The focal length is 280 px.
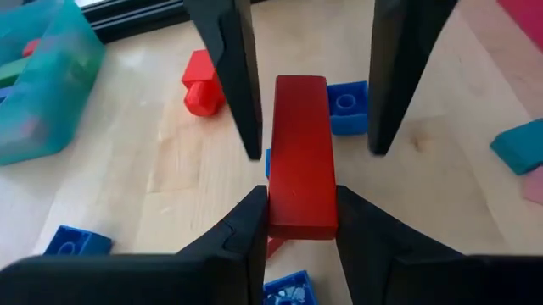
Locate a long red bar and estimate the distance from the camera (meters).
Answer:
(300, 152), 0.105 meters

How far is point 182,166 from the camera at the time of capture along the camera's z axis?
8.92 inches

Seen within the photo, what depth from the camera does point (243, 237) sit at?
6.7 cm

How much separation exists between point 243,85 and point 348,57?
0.18 meters

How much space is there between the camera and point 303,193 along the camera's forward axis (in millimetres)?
97

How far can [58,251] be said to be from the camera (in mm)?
188

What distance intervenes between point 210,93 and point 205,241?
0.19 meters

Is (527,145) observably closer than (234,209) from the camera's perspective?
No

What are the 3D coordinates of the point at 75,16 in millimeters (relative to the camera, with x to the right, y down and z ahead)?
(-223, -156, 305)

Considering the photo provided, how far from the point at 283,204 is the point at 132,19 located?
359 mm

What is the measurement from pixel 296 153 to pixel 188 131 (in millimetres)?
165

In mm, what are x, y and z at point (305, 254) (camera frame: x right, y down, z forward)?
(19, 61, 168)

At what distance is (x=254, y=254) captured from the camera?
0.07m

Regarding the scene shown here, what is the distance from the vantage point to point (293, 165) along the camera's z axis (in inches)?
4.03

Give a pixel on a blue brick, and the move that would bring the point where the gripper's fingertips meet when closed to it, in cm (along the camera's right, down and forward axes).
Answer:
[348,107], offset (4.2, -5.3, 8.1)

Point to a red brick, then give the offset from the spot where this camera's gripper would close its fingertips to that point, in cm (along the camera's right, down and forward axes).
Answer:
(202,83), offset (-7.0, -8.0, 12.1)

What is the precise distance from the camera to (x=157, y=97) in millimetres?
280

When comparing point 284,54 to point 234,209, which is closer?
point 234,209

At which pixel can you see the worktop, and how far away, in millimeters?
(170,177), 224 millimeters

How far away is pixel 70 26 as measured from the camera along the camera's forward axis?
297 mm

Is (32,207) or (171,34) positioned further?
(171,34)
